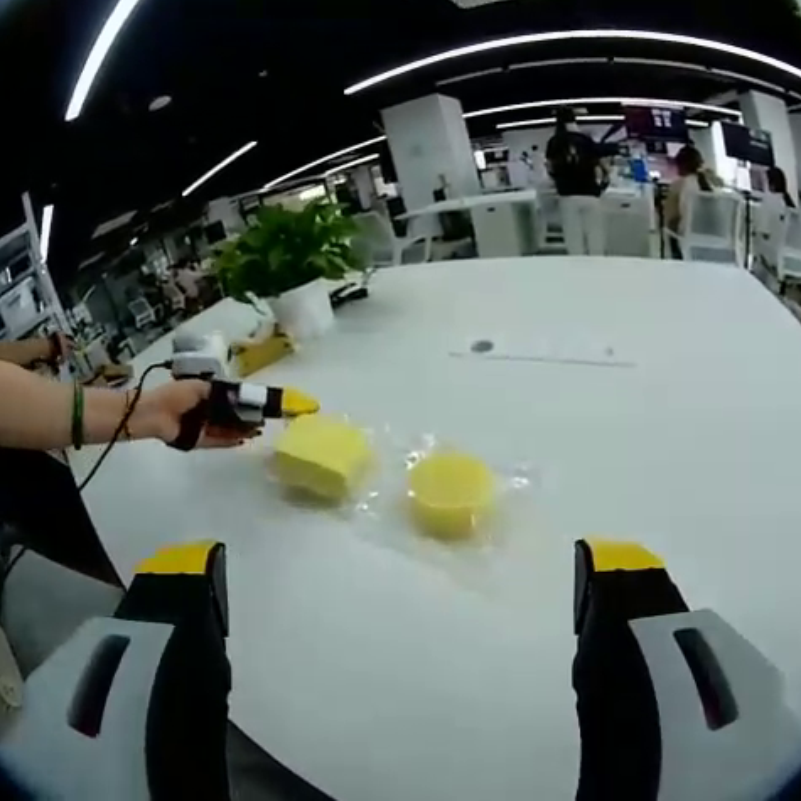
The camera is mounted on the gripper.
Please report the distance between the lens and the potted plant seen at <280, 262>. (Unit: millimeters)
I'd estimate 655 mm.
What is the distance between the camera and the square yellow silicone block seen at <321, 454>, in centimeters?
Maybe 36.7 cm.
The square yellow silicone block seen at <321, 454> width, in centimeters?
About 10.1 cm.
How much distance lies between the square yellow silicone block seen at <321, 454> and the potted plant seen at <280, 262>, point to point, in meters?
Around 0.462 m, point to point.
